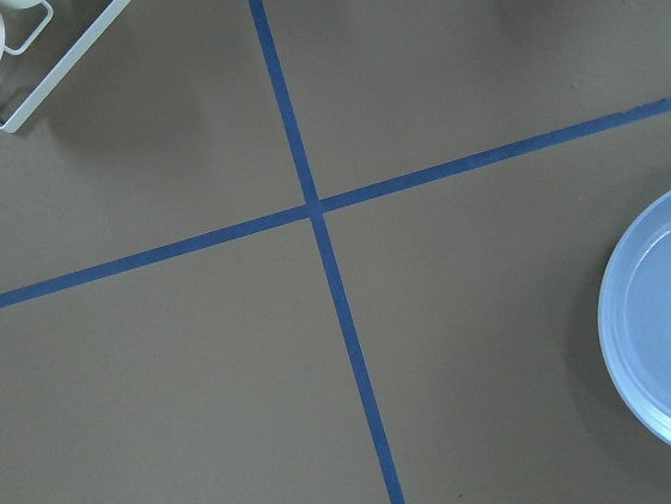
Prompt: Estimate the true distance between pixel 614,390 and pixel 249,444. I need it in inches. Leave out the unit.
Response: 10.4

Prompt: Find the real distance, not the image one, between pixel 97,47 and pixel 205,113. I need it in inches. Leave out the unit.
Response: 3.8

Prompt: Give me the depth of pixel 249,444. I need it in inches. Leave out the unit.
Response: 16.0

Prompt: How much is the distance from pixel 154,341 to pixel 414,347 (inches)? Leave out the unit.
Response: 7.5

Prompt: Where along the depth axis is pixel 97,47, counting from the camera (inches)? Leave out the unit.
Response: 16.4

